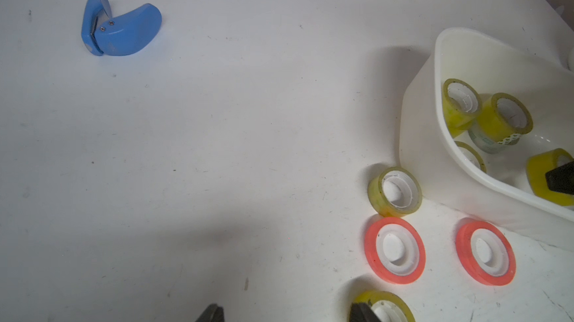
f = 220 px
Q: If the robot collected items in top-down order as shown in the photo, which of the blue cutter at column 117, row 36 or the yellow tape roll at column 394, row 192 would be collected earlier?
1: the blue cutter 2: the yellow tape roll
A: 1
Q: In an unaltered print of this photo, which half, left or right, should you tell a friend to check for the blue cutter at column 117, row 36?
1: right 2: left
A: 2
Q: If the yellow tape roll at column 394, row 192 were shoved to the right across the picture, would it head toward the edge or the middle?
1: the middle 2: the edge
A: 2
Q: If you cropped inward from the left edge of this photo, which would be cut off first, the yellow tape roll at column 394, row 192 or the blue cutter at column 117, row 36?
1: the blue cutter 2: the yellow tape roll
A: 1
